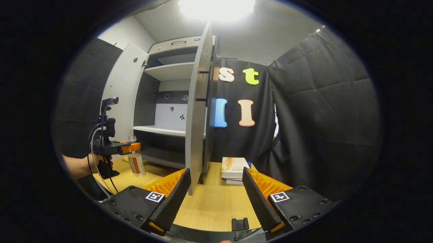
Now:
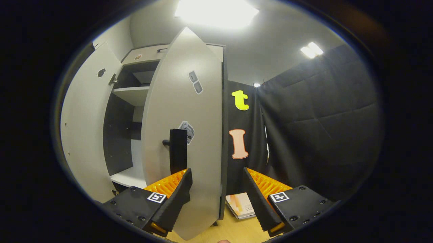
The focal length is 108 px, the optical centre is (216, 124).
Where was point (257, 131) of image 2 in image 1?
[266, 104]
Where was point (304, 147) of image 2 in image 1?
[305, 118]
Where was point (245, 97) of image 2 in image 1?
[256, 74]
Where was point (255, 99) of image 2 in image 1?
[267, 76]
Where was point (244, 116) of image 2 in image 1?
[253, 90]
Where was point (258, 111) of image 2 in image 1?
[269, 86]
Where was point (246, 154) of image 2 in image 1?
[253, 123]
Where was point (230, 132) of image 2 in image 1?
[239, 101]
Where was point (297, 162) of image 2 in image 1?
[299, 134]
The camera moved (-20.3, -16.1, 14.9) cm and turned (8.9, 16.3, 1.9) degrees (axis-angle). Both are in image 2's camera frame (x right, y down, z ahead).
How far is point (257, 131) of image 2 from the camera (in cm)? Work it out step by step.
Same point in image 1: (266, 104)
Lens distortion: too large to triangulate
Estimated depth ≈ 100.6 cm
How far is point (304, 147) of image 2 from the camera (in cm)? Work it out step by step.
Same point in image 1: (305, 118)
Lens distortion: too large to triangulate
Estimated depth ≈ 59.6 cm
